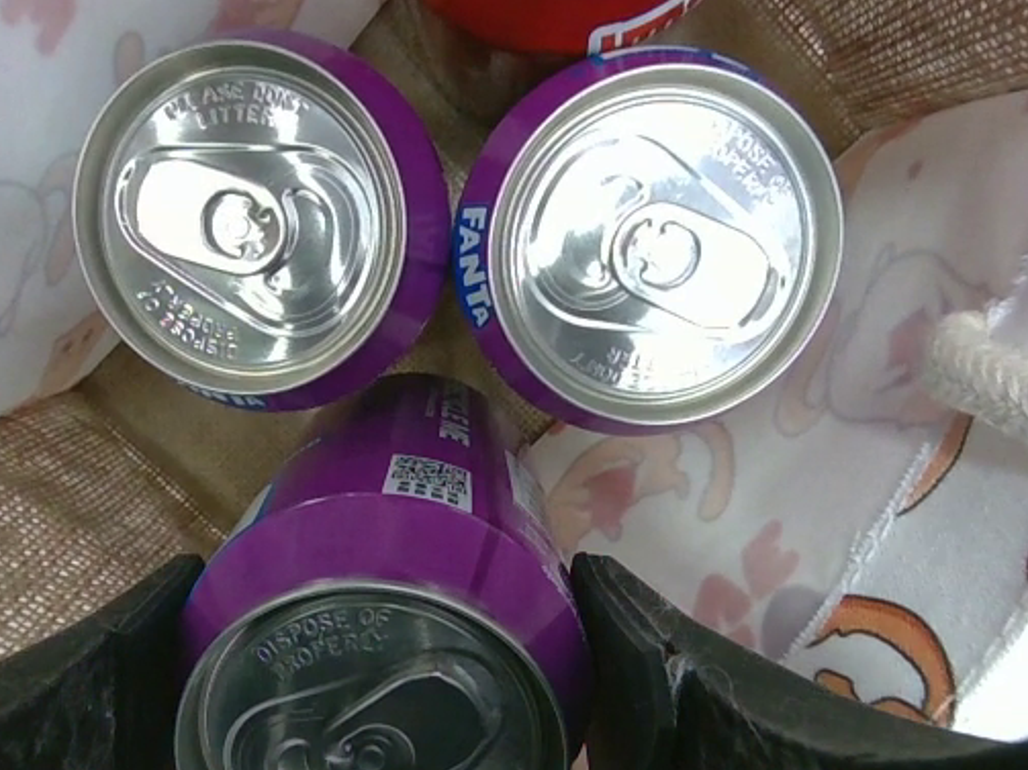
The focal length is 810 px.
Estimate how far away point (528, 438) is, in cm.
24.6
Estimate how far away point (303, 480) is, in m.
0.126
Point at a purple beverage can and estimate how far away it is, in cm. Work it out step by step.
Pixel: (389, 691)
Edges: (185, 631), (589, 659)
Size in pixels = √((589 - 185)² + (659 - 631)²) = 405 px
Actual size ≈ 5.7 cm
Depth = focal length · actual size / size in pixels = 810 · 5.7 / 405 = 11.4 cm
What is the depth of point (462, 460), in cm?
13.5
